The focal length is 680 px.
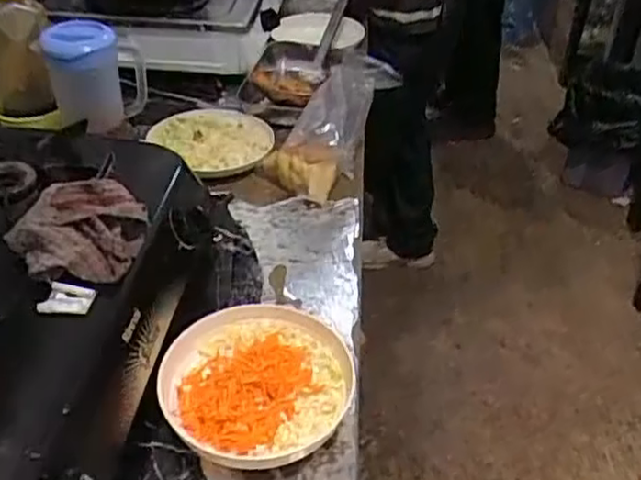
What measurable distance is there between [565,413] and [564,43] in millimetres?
1688

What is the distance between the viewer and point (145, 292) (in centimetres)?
70.1

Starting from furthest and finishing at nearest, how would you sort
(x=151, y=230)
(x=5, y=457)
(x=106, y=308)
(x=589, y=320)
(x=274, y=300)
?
(x=589, y=320) → (x=274, y=300) → (x=151, y=230) → (x=106, y=308) → (x=5, y=457)

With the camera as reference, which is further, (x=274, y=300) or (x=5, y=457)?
(x=274, y=300)

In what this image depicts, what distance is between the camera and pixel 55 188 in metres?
0.686

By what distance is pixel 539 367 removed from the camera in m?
1.700

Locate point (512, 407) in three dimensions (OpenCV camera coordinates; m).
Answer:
(0.452, 0.394, 1.610)

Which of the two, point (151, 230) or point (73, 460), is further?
point (151, 230)

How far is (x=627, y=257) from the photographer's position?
189.1 centimetres

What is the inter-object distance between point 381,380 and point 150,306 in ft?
3.310

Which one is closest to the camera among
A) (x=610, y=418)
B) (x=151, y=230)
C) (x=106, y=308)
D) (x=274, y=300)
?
(x=106, y=308)

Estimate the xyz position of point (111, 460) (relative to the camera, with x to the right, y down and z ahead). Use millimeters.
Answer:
(-187, 197, 614)

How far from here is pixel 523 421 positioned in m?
1.581

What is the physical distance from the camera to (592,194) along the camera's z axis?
6.631ft

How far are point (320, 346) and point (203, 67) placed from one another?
619 mm

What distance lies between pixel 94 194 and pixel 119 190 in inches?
1.08

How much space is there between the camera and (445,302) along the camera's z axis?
71.02 inches

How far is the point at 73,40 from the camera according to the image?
2.974 feet

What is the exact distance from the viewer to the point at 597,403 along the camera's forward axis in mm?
1615

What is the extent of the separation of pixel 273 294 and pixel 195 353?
135 millimetres

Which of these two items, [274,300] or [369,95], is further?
[369,95]

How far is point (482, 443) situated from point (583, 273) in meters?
0.634

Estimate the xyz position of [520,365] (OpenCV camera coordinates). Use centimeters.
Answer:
(49.6, 31.2, 170.1)
